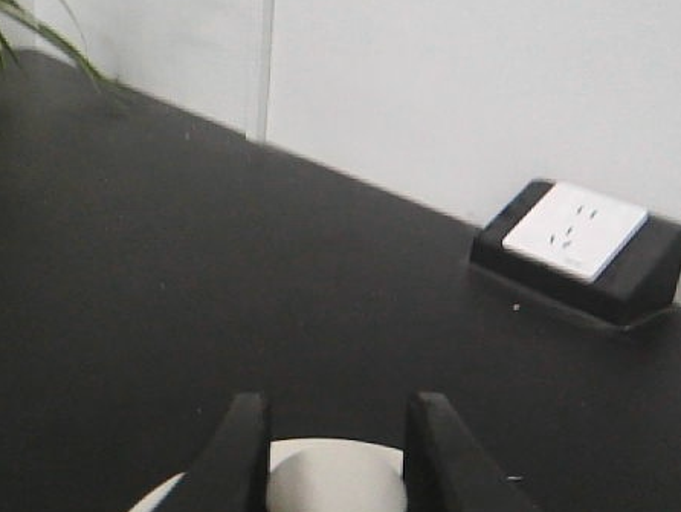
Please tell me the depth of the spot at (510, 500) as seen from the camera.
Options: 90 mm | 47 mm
90 mm
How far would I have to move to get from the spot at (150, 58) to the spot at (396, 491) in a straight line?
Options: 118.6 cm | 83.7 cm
118.6 cm
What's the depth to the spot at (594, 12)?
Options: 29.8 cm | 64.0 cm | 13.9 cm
64.0 cm
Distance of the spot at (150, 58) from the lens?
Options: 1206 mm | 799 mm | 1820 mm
1206 mm
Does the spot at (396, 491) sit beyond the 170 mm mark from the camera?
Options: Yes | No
No
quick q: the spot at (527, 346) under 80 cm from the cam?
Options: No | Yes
Yes
